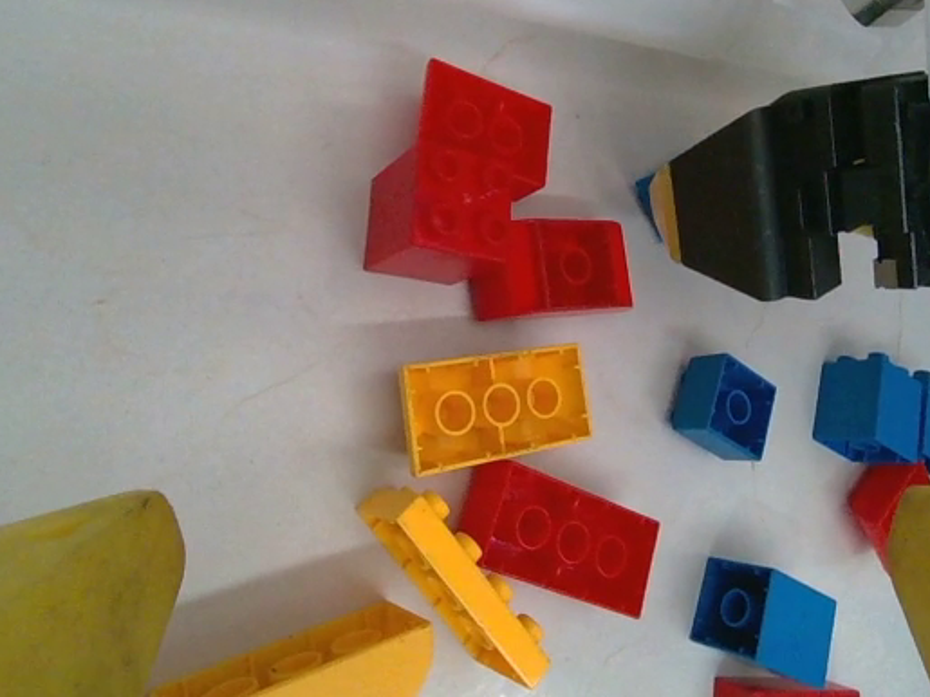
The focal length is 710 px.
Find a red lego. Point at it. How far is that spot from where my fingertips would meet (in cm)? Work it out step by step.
Where the fingertips would meet: pixel (532, 526), depth ≈ 9.4 cm
Red lego: pixel (470, 114), depth ≈ 23.2 cm
Forward = object depth - fingertip depth = 23.2 - 9.4 = 13.8 cm
Right of the fingertips ≈ -1.8 cm
Down from the fingertips ≈ -8.3 cm
Total distance = sqrt(forward^2 + right^2 + down^2) = sqrt(13.8^2 + (-1.8)^2 + (-8.3)^2) = 16.2 cm
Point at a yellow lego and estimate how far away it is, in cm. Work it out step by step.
Pixel: (493, 407)
Opposite edges: (486, 356), (502, 458)
Size in the image = sqrt((502 - 486)^2 + (458 - 356)^2) = 103 px
Actual size ≈ 3.1 cm
Distance from the camera = focal length * actual size / size in the image = 710 * 3.1 / 103 = 21.4 cm
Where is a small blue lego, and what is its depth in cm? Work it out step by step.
Pixel: (762, 616)
Opposite edges: (751, 659), (784, 575)
Size in the image = sqrt((784 - 751)^2 + (659 - 575)^2) = 90 px
Actual size ≈ 3.1 cm
Distance from the camera = focal length * actual size / size in the image = 710 * 3.1 / 90 = 24.5 cm
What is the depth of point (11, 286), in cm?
17.5
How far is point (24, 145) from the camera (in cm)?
18.3
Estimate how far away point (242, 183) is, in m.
0.211
